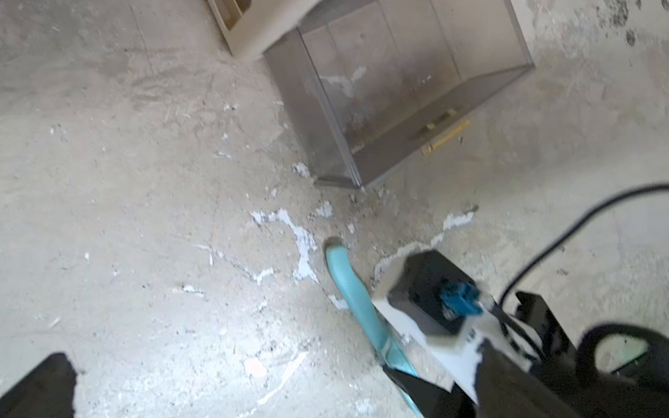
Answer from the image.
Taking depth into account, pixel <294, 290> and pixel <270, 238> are 1.6 in apart.
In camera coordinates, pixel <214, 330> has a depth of 11.4 in.
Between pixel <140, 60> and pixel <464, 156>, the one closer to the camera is pixel <140, 60>.
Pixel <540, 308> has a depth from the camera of 11.1 in.
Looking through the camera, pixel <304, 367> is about 12.8 in away.
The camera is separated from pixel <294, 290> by 12.5 in.
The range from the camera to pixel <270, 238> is 12.1 in.
